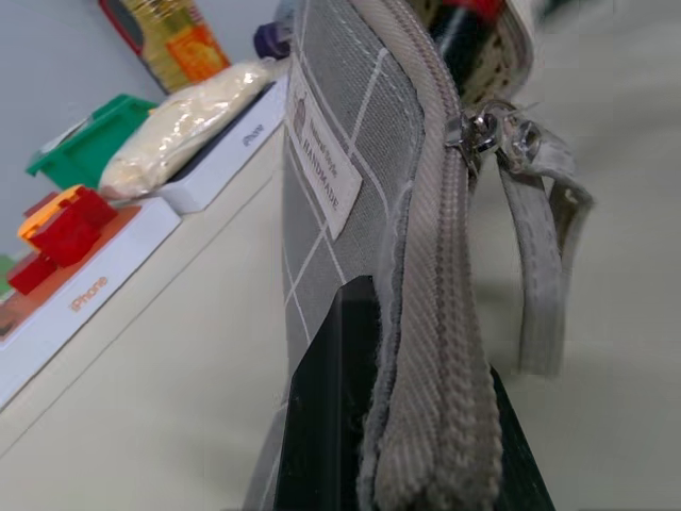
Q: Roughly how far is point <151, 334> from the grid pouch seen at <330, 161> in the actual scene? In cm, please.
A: Estimated: 17.9 cm.
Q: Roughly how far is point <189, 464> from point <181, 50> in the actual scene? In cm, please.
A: Estimated: 52.9 cm.
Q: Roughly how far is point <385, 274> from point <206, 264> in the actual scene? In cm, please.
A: Estimated: 22.1 cm.
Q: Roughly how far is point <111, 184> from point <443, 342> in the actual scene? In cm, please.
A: Estimated: 34.8 cm.
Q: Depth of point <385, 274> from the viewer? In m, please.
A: I'd estimate 0.069 m.
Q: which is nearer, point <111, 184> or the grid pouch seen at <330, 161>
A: The grid pouch seen at <330, 161> is nearer.
